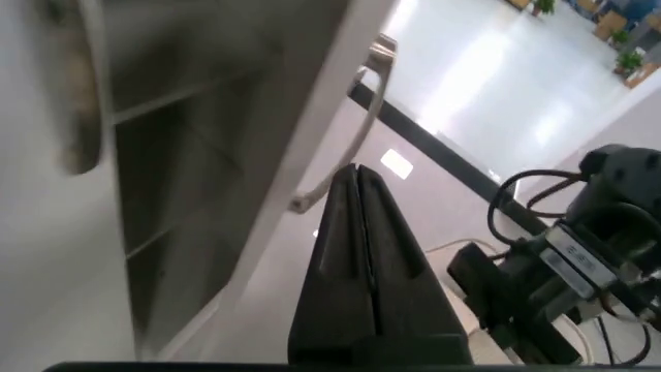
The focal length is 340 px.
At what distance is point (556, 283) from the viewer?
0.833 feet

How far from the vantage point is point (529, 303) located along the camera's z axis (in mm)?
260

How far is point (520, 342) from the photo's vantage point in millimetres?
267

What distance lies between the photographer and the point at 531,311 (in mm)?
259

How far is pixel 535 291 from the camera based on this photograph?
0.26 meters

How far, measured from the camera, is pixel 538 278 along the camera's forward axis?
26.2cm

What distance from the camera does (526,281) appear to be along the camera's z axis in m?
0.27

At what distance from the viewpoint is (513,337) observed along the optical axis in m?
0.26

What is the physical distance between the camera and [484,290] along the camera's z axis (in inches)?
10.97

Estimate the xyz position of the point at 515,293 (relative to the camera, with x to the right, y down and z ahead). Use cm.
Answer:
(14.8, 8.2, 26.6)

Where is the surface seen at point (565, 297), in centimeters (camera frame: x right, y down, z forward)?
(17.9, 8.1, 25.2)
